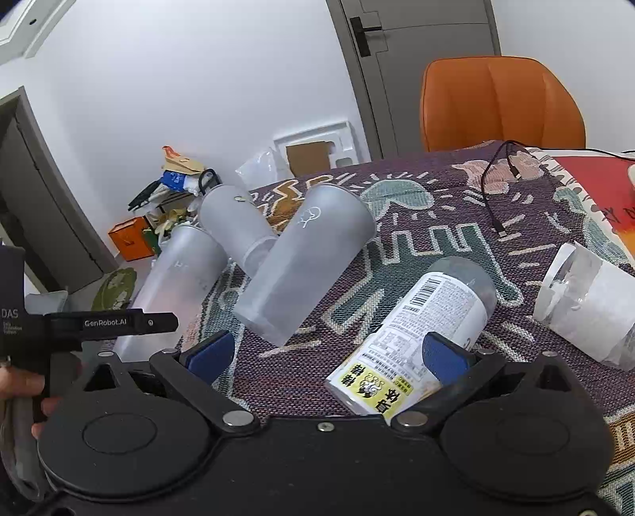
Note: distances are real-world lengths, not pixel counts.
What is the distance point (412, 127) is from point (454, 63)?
3.241ft

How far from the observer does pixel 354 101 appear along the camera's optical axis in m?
1.466

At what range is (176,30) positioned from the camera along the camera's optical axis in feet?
3.832

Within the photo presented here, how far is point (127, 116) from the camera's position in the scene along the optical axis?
1.513m

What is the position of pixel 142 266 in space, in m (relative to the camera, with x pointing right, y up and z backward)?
(-1.501, -0.038, -2.087)

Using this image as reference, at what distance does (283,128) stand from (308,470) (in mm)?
1782

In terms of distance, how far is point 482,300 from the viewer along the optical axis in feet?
0.574

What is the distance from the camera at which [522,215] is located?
29.0 cm

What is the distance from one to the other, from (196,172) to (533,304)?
185.8 centimetres

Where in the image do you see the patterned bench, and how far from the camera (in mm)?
(437, 238), 305 mm

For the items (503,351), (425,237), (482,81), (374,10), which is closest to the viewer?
(503,351)

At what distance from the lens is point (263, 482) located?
39mm

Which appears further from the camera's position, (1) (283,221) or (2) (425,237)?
(1) (283,221)

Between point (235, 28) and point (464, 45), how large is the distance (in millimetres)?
1248

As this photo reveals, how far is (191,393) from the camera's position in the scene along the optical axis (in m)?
0.064

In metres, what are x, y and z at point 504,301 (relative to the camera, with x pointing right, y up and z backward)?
(0.152, -0.033, -0.218)

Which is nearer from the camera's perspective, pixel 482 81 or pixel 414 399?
pixel 414 399

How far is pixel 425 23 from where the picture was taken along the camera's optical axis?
1097 millimetres

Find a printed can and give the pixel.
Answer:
[417, 337]
